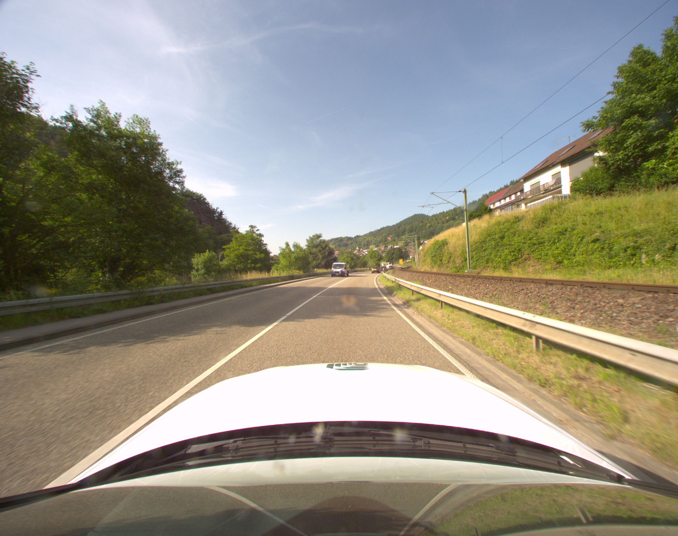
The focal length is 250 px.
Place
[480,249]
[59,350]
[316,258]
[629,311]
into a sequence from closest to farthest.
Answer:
1. [59,350]
2. [629,311]
3. [480,249]
4. [316,258]

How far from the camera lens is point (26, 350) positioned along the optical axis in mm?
4503

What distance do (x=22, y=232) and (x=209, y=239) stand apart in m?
7.31

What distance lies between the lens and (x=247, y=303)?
415 inches

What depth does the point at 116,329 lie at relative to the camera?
240 inches

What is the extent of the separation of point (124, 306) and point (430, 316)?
33.6 feet

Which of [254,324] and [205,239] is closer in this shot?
[254,324]

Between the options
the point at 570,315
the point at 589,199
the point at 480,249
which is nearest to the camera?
the point at 570,315

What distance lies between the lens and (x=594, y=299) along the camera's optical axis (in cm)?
594

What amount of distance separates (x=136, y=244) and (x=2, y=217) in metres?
5.23

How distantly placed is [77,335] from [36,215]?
7.01m

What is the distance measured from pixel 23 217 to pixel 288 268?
88.0 feet

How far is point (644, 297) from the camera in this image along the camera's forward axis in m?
5.12

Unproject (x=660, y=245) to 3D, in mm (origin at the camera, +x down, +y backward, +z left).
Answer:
(-967, -11671, -14570)

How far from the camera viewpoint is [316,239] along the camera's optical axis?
185 feet

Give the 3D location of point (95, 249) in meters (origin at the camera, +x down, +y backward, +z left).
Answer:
(-0.79, -11.93, 11.70)

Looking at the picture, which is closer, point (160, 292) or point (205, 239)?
point (160, 292)

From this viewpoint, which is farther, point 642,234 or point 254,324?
point 642,234

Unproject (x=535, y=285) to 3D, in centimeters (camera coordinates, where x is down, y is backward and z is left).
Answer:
(61, -815, -617)

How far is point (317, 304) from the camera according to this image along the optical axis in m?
10.5

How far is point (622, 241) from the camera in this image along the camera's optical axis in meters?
13.5

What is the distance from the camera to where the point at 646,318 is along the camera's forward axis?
15.3 ft

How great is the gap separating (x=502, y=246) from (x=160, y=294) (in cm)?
2595
